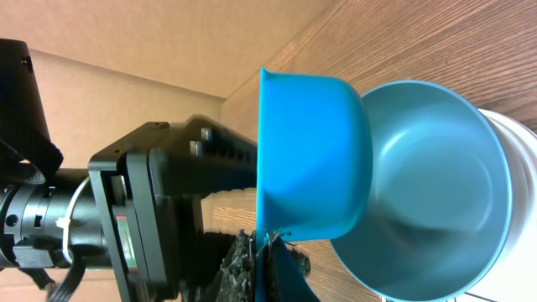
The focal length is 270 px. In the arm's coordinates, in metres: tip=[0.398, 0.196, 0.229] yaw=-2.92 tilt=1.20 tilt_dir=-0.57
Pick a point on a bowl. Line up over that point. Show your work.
Bowl: pixel (418, 251)
Spot straight below the gripper: (515, 242)
Offset right in the picture ≈ -0.075 m
Offset up in the picture ≈ -0.011 m
Picture right, in the arm's axes = (cos(yaw), sin(yaw)) = (cos(-2.92), sin(-2.92)) = (-0.976, -0.220)
Picture up, in the arm's axes = (-sin(yaw), cos(yaw)) = (0.220, -0.976)
Move = offset right × picture right + offset up × picture up = -0.075 × (-0.976, -0.220) + (-0.011) × (0.220, -0.976) = (0.071, 0.027) m
New position = tip + move = (0.398, 0.196) + (0.071, 0.027) = (0.469, 0.223) m
Length of the move = √(0.071² + 0.027²) = 0.076 m
Lined up to begin with (within 0.02 m)? 0.076 ≥ 0.02, so no
